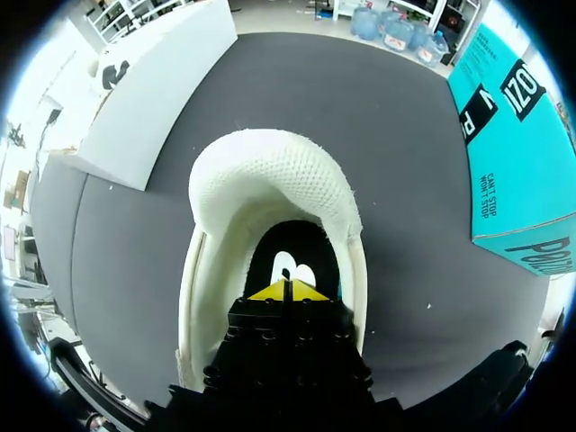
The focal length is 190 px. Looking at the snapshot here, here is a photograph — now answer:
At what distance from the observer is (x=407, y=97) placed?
17.1cm

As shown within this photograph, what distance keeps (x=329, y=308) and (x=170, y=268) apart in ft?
0.481

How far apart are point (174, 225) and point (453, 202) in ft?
0.913

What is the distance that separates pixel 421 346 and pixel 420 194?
152 millimetres

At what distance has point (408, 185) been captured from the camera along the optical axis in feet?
0.492

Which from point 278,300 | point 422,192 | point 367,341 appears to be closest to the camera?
point 278,300

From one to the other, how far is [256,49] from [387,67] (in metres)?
0.191

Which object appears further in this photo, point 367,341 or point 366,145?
point 366,145

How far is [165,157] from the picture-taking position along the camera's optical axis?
0.171 m

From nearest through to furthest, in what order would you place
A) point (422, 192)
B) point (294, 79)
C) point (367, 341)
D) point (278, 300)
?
point (278, 300) → point (367, 341) → point (422, 192) → point (294, 79)

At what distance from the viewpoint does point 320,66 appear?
185mm

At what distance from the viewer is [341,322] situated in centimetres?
7.0

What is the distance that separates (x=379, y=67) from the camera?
0.184 meters

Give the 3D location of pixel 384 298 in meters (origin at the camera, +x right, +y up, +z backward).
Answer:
(0.078, -0.071, -0.132)

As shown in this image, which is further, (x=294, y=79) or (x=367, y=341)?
(x=294, y=79)

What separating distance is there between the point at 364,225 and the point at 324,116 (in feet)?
0.359

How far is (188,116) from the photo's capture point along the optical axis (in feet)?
0.590

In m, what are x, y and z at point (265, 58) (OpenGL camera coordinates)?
(-0.032, 0.209, -0.194)

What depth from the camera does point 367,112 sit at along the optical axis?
16.7 centimetres

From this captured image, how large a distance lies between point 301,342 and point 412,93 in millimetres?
280

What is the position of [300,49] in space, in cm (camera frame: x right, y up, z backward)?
(1.4, 22.8, -19.5)

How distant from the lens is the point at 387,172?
0.153 m

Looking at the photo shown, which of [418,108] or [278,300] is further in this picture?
[418,108]
